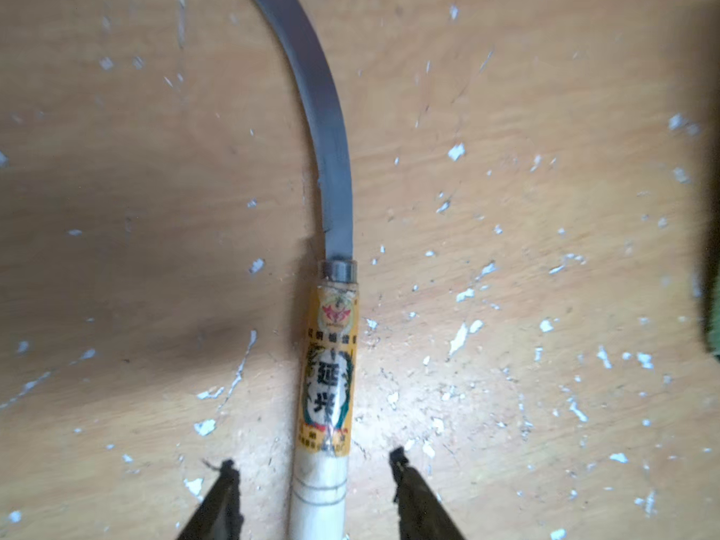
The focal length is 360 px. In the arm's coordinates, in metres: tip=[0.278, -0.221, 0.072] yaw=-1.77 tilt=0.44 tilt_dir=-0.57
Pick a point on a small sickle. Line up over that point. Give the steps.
Small sickle: at (328, 379)
Where the gripper would land: (286, 392)
Gap right in the picture ~ 0.015 m
Gap up in the picture ~ 0.011 m
Picture right, in the arm's axes = (cos(yaw), sin(yaw)) = (cos(-1.77), sin(-1.77)) = (-0.198, -0.980)
Picture up, in the arm's axes = (-sin(yaw), cos(yaw)) = (0.980, -0.198)
Move = gap right * picture right + gap up * picture up = 0.015 * (-0.198, -0.980) + 0.011 * (0.980, -0.198) = (0.008, -0.017) m
New position = tip + move = (0.278, -0.221) + (0.008, -0.017) = (0.286, -0.238) m
Length of the move = sqrt(0.008**2 + (-0.017)**2) = 0.019 m
Lined up already (within 0.02 m)? 0.019 < 0.02, so yes
